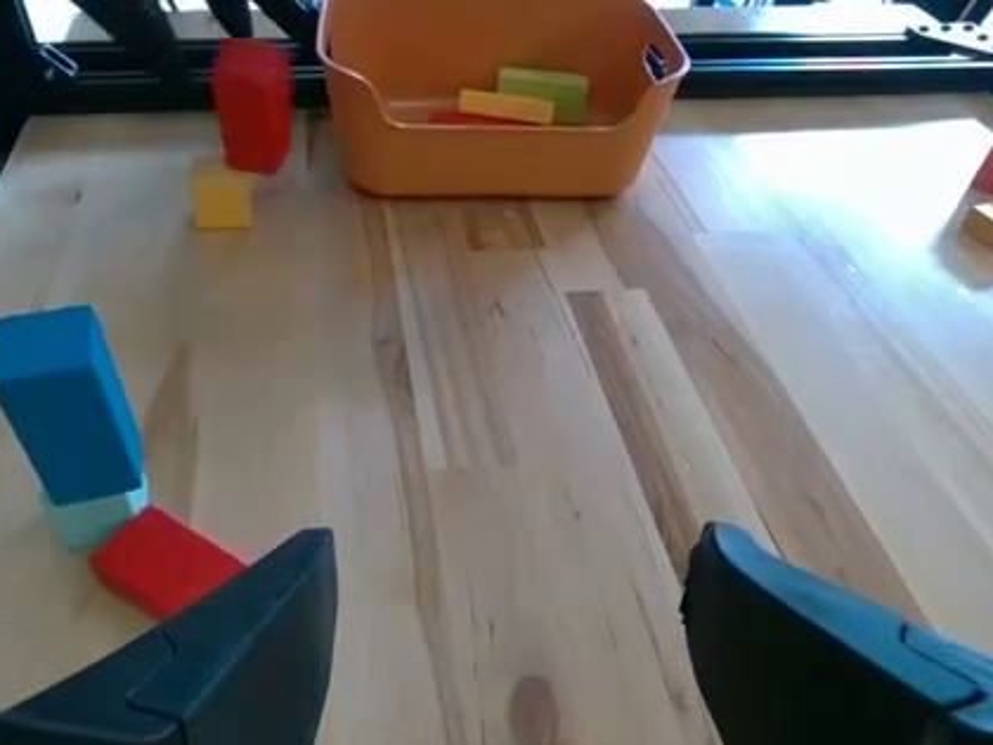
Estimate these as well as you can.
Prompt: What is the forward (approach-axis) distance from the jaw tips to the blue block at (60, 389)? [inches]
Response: About 4.8 inches, forward only.

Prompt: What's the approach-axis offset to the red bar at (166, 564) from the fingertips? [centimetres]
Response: Approx. 13.8 centimetres.

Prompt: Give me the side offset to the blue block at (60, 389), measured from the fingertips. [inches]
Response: 4.9 inches left.

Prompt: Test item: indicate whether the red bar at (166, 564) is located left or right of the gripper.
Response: That's left.

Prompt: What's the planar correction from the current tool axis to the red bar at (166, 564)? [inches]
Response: Go 4.2 inches left and 3.3 inches down.

